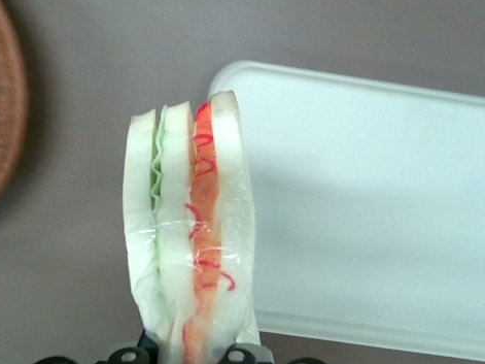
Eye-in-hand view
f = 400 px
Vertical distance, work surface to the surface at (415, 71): 0 centimeters.
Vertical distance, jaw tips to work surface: 24 centimeters.
